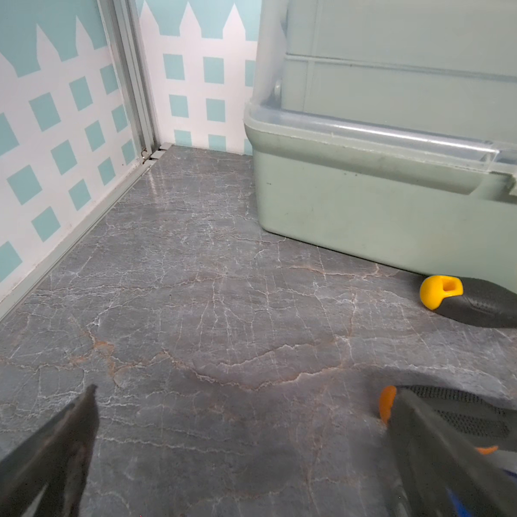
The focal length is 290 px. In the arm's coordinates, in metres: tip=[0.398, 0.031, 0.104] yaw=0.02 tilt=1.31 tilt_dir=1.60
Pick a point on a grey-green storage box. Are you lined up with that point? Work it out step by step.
Grey-green storage box: at (449, 126)
Spot straight below the gripper: (243, 487)
Offset right in the picture ~ 0.119 m
Offset up in the picture ~ 0.130 m
Picture right, in the arm's axes = (cos(yaw), sin(yaw)) = (cos(0.02), sin(0.02)) = (1.000, 0.020)
Picture up, in the arm's axes = (-sin(yaw), cos(yaw)) = (-0.020, 1.000)
Move = offset right * picture right + offset up * picture up = 0.119 * (1.000, 0.020) + 0.130 * (-0.020, 1.000) = (0.116, 0.132) m
New position = tip + move = (0.398, 0.031) + (0.116, 0.132) = (0.514, 0.163) m
Distance to move = sqrt(0.116**2 + 0.132**2) = 0.176 m
Lined up (within 0.02 m)? 0.176 >= 0.02, so no
